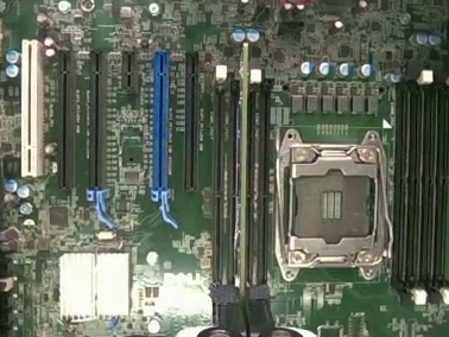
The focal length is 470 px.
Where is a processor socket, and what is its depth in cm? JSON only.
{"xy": [331, 211], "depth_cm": 31.8}
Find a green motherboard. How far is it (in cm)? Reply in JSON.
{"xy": [131, 217], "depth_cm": 31.1}
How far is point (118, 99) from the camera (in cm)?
30.9
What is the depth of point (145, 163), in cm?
31.1
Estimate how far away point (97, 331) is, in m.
0.312
